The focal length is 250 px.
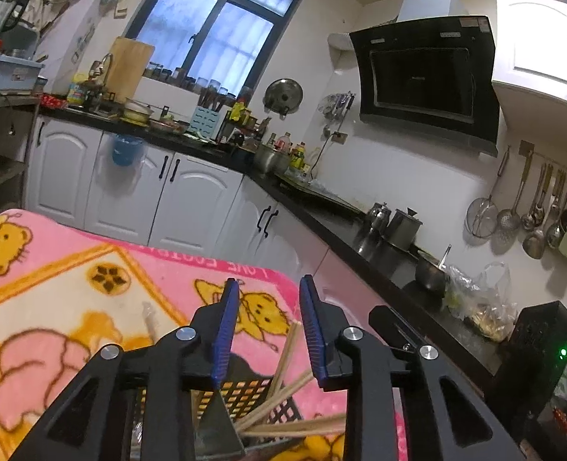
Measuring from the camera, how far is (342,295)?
664 millimetres

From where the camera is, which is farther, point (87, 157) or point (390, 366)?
point (87, 157)

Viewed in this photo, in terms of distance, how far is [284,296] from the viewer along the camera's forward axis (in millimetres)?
633

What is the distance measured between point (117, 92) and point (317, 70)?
155.9 cm

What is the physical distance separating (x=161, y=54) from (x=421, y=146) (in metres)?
1.832

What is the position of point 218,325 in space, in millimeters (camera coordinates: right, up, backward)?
(-23, -34, -84)

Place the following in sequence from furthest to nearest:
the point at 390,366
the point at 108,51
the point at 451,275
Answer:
the point at 108,51, the point at 451,275, the point at 390,366

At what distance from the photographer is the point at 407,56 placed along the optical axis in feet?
3.028

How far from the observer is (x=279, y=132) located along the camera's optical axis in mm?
1908

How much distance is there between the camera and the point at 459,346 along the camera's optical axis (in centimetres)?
35.0

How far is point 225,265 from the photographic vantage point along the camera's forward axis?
0.638 meters

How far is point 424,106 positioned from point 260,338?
1200 millimetres

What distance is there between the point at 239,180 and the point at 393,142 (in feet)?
2.953

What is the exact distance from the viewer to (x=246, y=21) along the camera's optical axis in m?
1.524

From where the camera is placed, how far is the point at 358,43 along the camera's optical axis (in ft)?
3.726

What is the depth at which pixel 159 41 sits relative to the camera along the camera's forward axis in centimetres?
132.9

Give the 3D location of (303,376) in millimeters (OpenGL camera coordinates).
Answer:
(21, -139, -213)

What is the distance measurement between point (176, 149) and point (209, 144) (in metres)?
0.343

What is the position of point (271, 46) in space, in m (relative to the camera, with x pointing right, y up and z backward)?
(-0.068, 1.479, -1.653)

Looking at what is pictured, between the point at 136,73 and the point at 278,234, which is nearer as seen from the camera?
the point at 278,234

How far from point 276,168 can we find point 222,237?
521mm

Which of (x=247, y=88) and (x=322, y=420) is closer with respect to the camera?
(x=322, y=420)

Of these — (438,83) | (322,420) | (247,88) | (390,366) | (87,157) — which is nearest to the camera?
(390,366)
